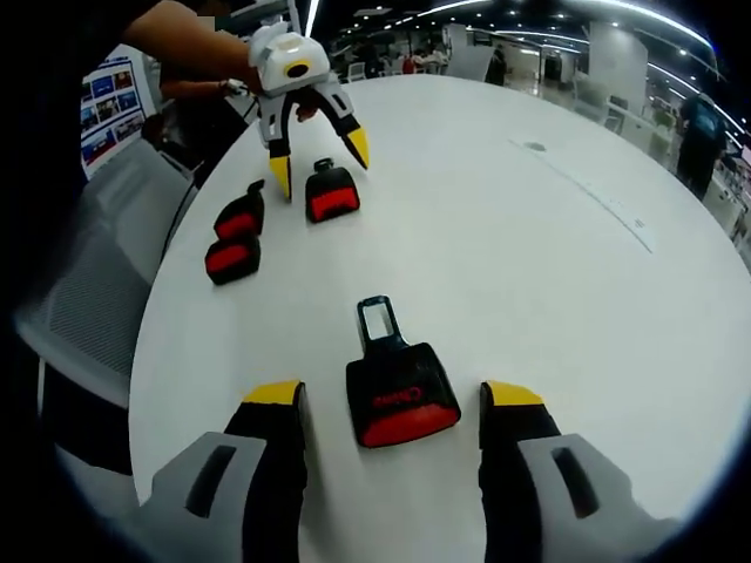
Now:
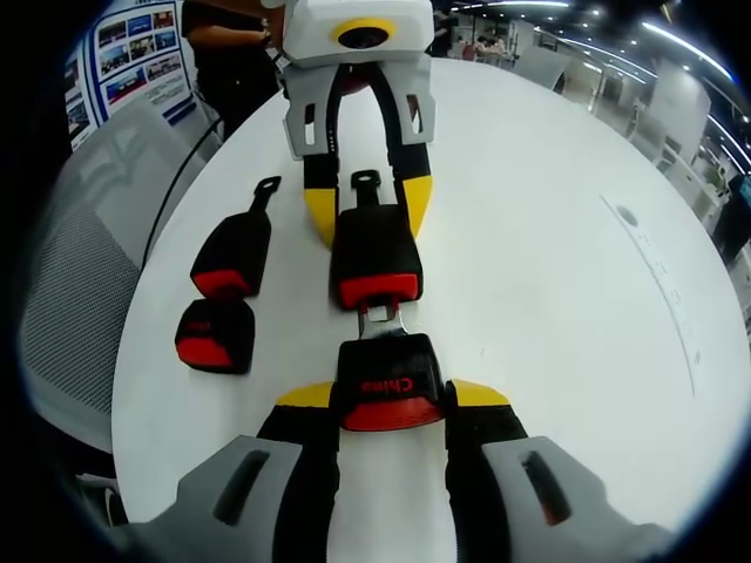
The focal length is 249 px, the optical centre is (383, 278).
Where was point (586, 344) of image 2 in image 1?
[488, 209]
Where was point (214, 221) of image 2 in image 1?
[214, 215]
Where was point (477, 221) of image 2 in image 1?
[394, 168]
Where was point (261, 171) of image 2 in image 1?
[244, 182]
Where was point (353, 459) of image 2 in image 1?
[322, 295]
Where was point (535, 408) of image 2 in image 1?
[451, 244]
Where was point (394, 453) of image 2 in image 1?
[349, 283]
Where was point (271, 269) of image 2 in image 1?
[262, 222]
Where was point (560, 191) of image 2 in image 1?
[464, 142]
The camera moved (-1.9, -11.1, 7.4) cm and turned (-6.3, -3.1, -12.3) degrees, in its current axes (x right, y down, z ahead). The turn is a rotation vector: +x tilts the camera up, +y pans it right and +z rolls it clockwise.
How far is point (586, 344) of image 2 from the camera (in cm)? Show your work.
Match in image 1: (488, 209)
Lens distortion: too large to triangulate
Depth ≈ 12.8 cm
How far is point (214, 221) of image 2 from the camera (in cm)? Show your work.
Match in image 1: (214, 215)
Lens distortion: too large to triangulate
Depth ≈ 21.9 cm
